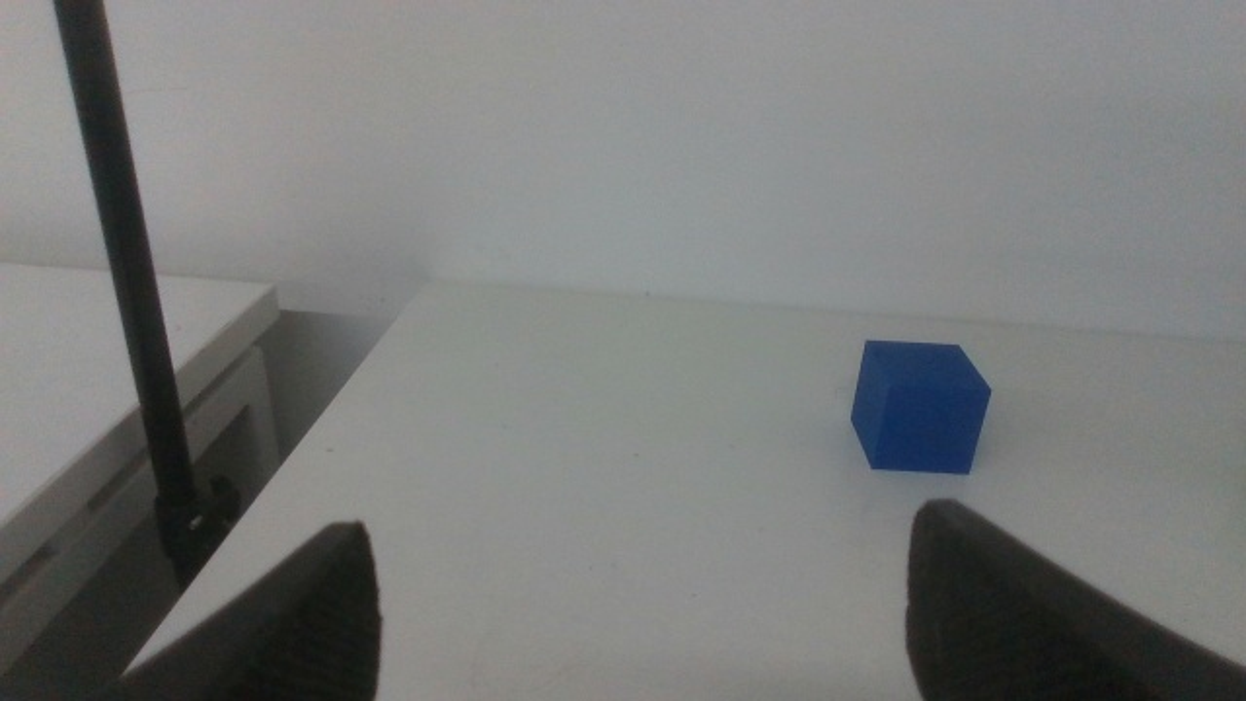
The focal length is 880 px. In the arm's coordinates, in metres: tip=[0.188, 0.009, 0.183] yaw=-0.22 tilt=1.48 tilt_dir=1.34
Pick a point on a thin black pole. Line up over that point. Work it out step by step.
Thin black pole: pixel (135, 293)
Going straight down, the gripper lands: below the image
Gap right in the image ≈ -0.240 m
Gap up in the image ≈ 0.316 m
Image right, in the arm's axes = (cos(yaw), sin(yaw)) = (cos(-0.22), sin(-0.22)) = (0.976, -0.218)
Image up, in the arm's axes = (-sin(yaw), cos(yaw)) = (0.218, 0.976)
Move = gap right × image right + gap up × image up = -0.240 × (0.976, -0.218) + 0.316 × (0.218, 0.976) = (-0.165, 0.361) m
New position = tip + move = (0.188, 0.009) + (-0.165, 0.361) = (0.023, 0.370) m
Length of the move = √((-0.165)² + 0.361²) = 0.397 m
Already lined up (within 0.02 m)? 0.397 ≥ 0.02, so no
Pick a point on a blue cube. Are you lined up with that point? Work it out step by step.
Blue cube: pixel (919, 407)
Going straight down, the gripper lands: below the image
Gap right in the image ≈ 0.155 m
Gap up in the image ≈ 0.293 m
Image right, in the arm's axes = (cos(yaw), sin(yaw)) = (cos(-0.22), sin(-0.22)) = (0.976, -0.218)
Image up, in the arm's axes = (-sin(yaw), cos(yaw)) = (0.218, 0.976)
Move = gap right × image right + gap up × image up = 0.155 × (0.976, -0.218) + 0.293 × (0.218, 0.976) = (0.215, 0.252) m
New position = tip + move = (0.188, 0.009) + (0.215, 0.252) = (0.403, 0.261) m
Length of the move = √(0.215² + 0.252²) = 0.331 m
Lined up (within 0.02 m)? 0.331 ≥ 0.02, so no
